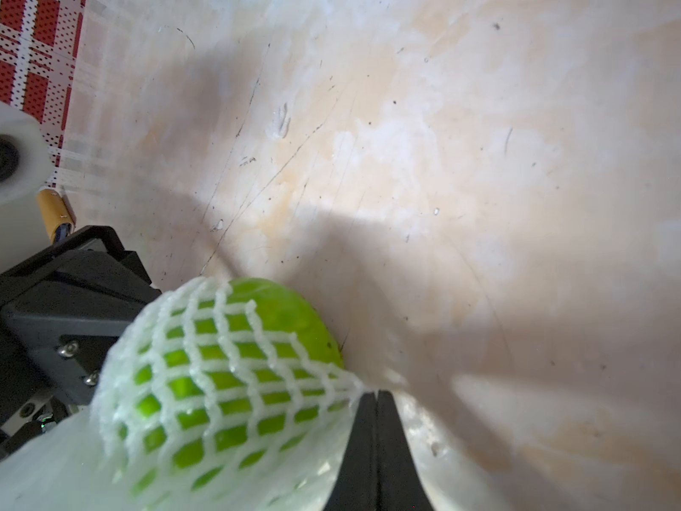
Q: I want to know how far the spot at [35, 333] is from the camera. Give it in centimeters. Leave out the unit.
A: 14.0
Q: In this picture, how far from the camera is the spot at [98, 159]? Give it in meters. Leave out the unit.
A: 0.376
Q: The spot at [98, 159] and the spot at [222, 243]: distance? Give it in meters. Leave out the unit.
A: 0.297
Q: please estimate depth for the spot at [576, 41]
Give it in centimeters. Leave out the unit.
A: 8.3
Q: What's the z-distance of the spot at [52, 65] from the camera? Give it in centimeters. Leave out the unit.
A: 52.4
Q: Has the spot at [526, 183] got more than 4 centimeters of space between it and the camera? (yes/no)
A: Yes.
